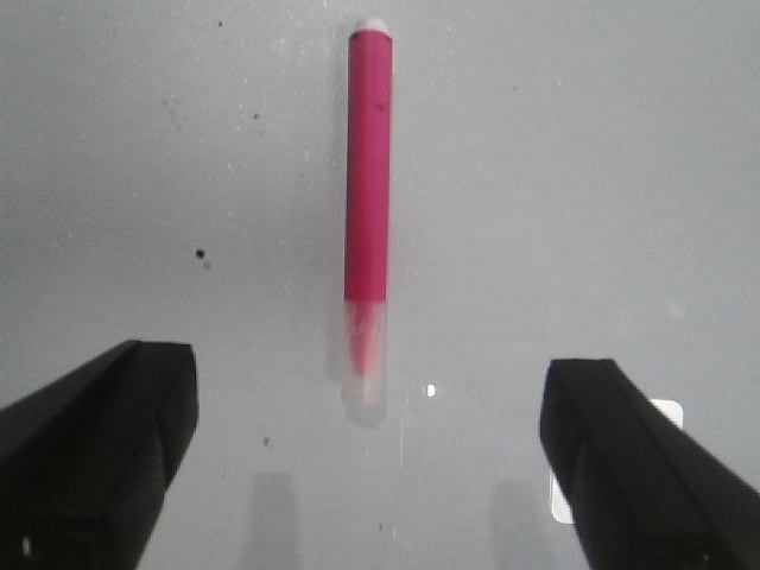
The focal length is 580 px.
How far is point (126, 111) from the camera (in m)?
0.222
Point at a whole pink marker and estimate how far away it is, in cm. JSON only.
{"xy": [371, 44], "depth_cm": 20.9}
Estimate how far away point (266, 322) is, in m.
0.221
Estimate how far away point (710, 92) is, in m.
0.227
